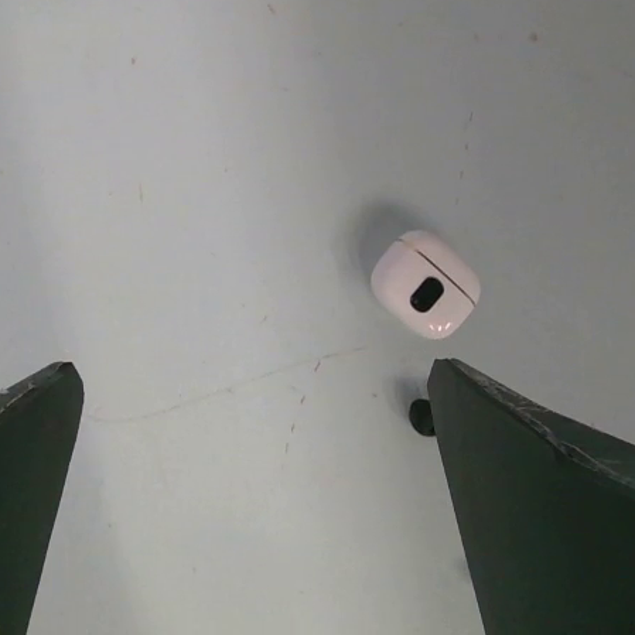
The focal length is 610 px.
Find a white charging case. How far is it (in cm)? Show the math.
Location: (424, 282)
Edge pixels: (387, 252), (466, 318)
Apparent size = √((466 − 387)² + (318 − 252)²) = 103 px
True size ≈ 5.2 cm
Depth = focal length × true size / apparent size = 610 × 5.2 / 103 = 30.8 cm
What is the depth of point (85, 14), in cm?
30.3
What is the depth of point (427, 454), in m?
0.33
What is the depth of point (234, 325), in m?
0.32
